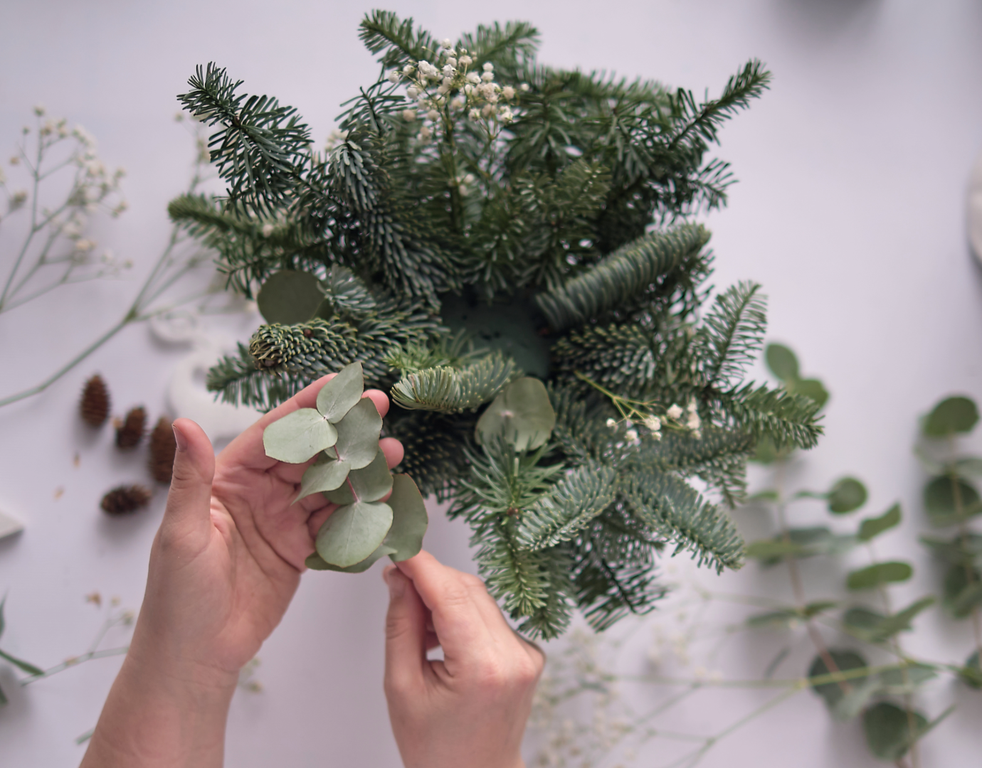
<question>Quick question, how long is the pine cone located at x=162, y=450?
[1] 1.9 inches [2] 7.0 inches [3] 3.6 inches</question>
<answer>1</answer>
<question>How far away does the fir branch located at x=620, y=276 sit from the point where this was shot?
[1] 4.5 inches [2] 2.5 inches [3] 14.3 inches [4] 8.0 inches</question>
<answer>3</answer>
